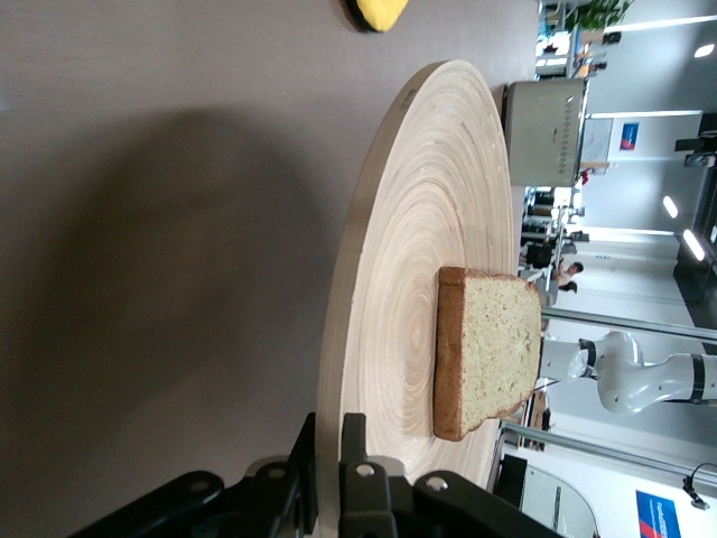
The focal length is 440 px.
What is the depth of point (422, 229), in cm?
23.8
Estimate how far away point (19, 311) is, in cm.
15.3
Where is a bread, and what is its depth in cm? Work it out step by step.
Pixel: (487, 348)
Edge pixels: (484, 421), (491, 274)
Span in pixels = sqrt((491 - 484)^2 + (421 - 274)^2) = 147 px
True span: about 9.7 cm
Distance = focal length * true span / span in pixels = 440 * 9.7 / 147 = 29.0 cm
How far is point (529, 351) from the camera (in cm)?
32.9
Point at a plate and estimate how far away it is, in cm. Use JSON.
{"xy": [392, 280], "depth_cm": 21.6}
